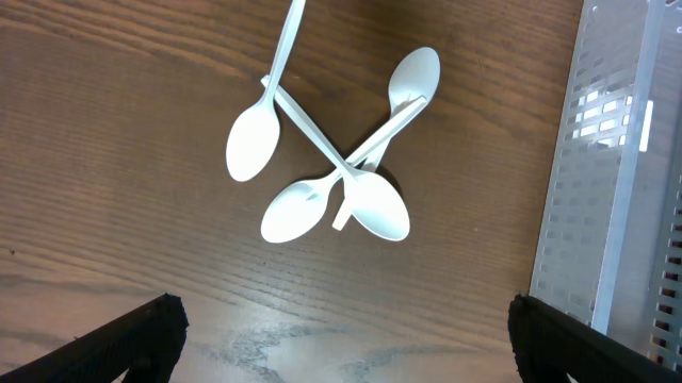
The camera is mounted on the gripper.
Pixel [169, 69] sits twenty-eight centimetres from the camera.
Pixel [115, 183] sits twenty-seven centimetres from the camera.
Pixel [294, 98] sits twenty-eight centimetres from the camera.
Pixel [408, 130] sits twenty-nine centimetres from the camera.
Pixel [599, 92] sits twenty-five centimetres from the camera.
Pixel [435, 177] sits twenty-nine centimetres from the camera.
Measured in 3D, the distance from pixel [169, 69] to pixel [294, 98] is ten centimetres.
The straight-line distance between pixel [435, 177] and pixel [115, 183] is twenty-six centimetres.
